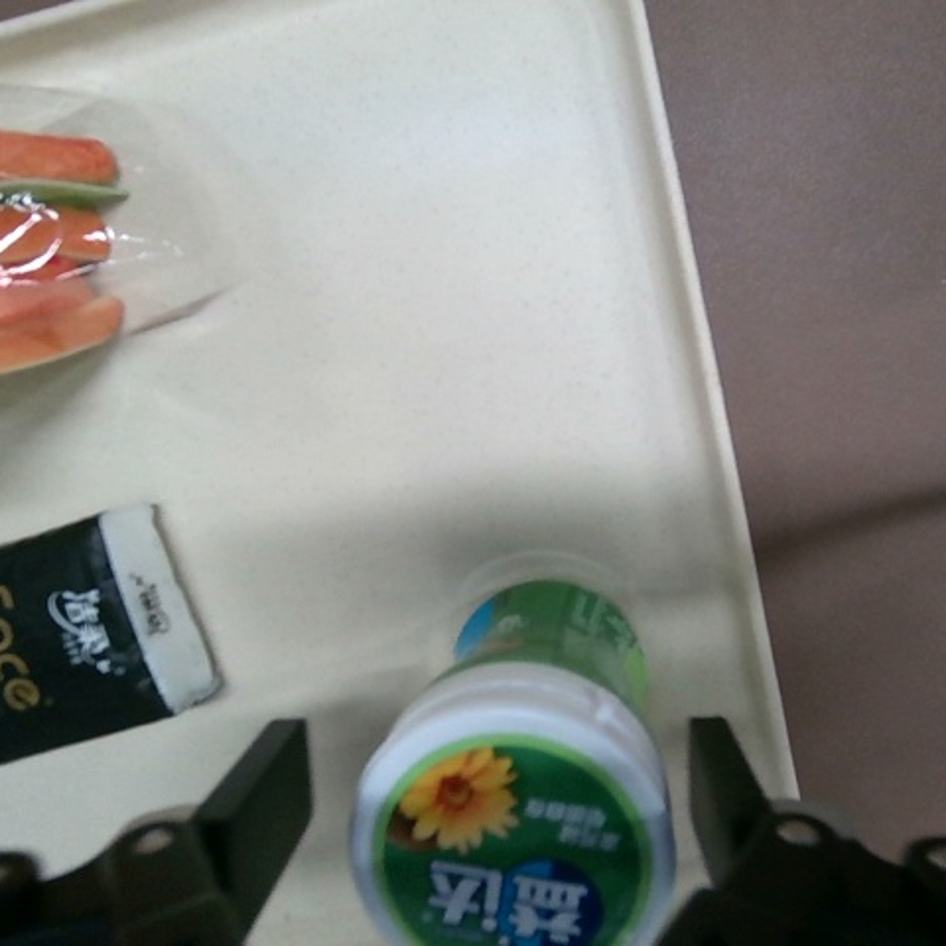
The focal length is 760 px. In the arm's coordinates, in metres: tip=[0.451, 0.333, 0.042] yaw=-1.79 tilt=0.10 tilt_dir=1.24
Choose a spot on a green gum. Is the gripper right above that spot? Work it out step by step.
Green gum: at (523, 797)
Spot straight below the gripper: (505, 735)
Offset right in the picture ≈ 0.008 m
Offset up in the picture ≈ 0.005 m (measured parallel to the ground, though from here the point appears below the landing spot)
Picture right, in the arm's axes = (cos(yaw), sin(yaw)) = (cos(-1.79), sin(-1.79)) = (-0.217, -0.976)
Picture up, in the arm's axes = (-sin(yaw), cos(yaw)) = (0.976, -0.217)
Move = offset right · picture right + offset up · picture up = 0.008 · (-0.217, -0.976) + 0.005 · (0.976, -0.217) = (0.003, -0.009) m
New position = tip + move = (0.451, 0.333) + (0.003, -0.009) = (0.454, 0.324) m
Distance to move = √(0.003² + (-0.009)²) = 0.009 m
Lined up (within 0.02 m)? 0.009 < 0.02, so yes
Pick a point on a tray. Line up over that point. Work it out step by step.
Tray: at (505, 294)
Spot straight below the gripper: (505, 735)
Offset right in the picture ≈ -0.006 m
Offset up in the picture ≈ 0.094 m
Picture right, in the arm's axes = (cos(yaw), sin(yaw)) = (cos(-1.79), sin(-1.79)) = (-0.217, -0.976)
Picture up, in the arm's axes = (-sin(yaw), cos(yaw)) = (0.976, -0.217)
Move = offset right · picture right + offset up · picture up = -0.006 · (-0.217, -0.976) + 0.094 · (0.976, -0.217) = (0.093, -0.015) m
New position = tip + move = (0.451, 0.333) + (0.093, -0.015) = (0.544, 0.318) m
Distance to move = √(0.093² + (-0.015)²) = 0.094 m
Already lined up (within 0.02 m)? 0.094 ≥ 0.02, so no
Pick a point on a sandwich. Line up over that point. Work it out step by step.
Sandwich: at (24, 249)
Spot straight below the gripper: (505, 735)
Offset right in the picture ≈ -0.112 m
Offset up in the picture ≈ 0.104 m
Picture right, in the arm's axes = (cos(yaw), sin(yaw)) = (cos(-1.79), sin(-1.79)) = (-0.217, -0.976)
Picture up, in the arm's axes = (-sin(yaw), cos(yaw)) = (0.976, -0.217)
Move = offset right · picture right + offset up · picture up = -0.112 · (-0.217, -0.976) + 0.104 · (0.976, -0.217) = (0.126, 0.087) m
New position = tip + move = (0.451, 0.333) + (0.126, 0.087) = (0.577, 0.420) m
Distance to move = √(0.126² + 0.087²) = 0.153 m
Already lined up (within 0.02 m)? 0.153 ≥ 0.02, so no
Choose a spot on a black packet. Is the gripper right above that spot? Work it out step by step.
Black packet: at (54, 643)
Spot straight below the gripper: (505, 735)
Offset right in the picture ≈ -0.114 m
Offset up in the picture ≈ 0.010 m
Picture right, in the arm's axes = (cos(yaw), sin(yaw)) = (cos(-1.79), sin(-1.79)) = (-0.217, -0.976)
Picture up, in the arm's axes = (-sin(yaw), cos(yaw)) = (0.976, -0.217)
Move = offset right · picture right + offset up · picture up = -0.114 · (-0.217, -0.976) + 0.010 · (0.976, -0.217) = (0.034, 0.109) m
New position = tip + move = (0.451, 0.333) + (0.034, 0.109) = (0.485, 0.442) m
Distance to move = √(0.034² + 0.109²) = 0.114 m
Lined up (within 0.02 m)? 0.114 ≥ 0.02, so no
